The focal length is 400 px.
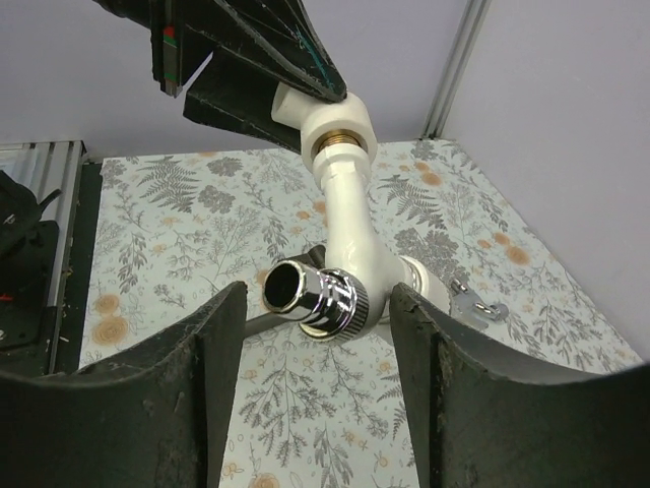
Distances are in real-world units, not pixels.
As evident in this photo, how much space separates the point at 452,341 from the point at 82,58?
2.423ft

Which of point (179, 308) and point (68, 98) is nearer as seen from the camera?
point (179, 308)

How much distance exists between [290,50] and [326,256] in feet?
0.351

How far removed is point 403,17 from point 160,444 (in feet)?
2.659

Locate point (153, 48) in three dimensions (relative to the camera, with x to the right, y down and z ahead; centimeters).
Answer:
(-8.6, -10.0, 19.9)

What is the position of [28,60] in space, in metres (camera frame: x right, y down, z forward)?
(-0.449, -0.281, 0.601)

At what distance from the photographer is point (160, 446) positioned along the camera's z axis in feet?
0.228

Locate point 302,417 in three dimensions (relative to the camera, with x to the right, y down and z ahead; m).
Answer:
(-0.023, 0.187, 0.432)

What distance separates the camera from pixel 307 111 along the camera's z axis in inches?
7.82

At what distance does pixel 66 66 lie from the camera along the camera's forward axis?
0.621m

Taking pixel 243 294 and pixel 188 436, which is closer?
pixel 188 436

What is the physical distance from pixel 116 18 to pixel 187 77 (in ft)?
1.686

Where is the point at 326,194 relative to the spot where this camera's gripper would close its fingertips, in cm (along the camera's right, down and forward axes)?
(0.4, -4.0, 2.4)

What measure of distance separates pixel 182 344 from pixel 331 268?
6.4cm

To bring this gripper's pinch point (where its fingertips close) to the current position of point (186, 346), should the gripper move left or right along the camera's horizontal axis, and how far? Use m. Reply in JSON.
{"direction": "left", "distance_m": 0.029}

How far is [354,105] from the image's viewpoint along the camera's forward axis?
0.639 feet

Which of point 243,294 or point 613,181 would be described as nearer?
point 243,294

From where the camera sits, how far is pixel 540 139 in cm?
66.2

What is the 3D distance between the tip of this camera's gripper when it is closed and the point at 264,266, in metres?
0.426

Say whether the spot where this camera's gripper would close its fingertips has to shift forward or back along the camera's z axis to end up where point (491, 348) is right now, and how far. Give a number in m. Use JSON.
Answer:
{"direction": "back", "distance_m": 0.063}

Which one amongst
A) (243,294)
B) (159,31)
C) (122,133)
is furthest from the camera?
(122,133)

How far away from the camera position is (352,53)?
744 mm

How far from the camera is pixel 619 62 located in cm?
53.0

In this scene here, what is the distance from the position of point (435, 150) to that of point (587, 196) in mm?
318

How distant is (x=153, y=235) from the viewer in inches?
22.88

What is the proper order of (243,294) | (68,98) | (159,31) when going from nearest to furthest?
(243,294), (159,31), (68,98)

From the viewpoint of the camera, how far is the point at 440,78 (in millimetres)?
838
